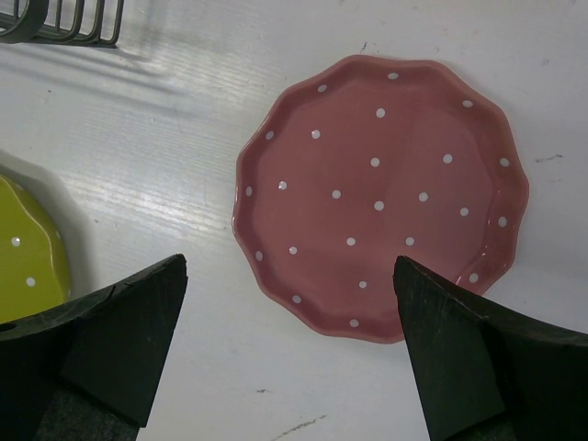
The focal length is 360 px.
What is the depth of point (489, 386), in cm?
7.3
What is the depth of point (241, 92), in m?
0.26
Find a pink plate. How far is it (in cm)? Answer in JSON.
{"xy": [378, 161], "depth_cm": 25.2}
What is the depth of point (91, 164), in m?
0.28
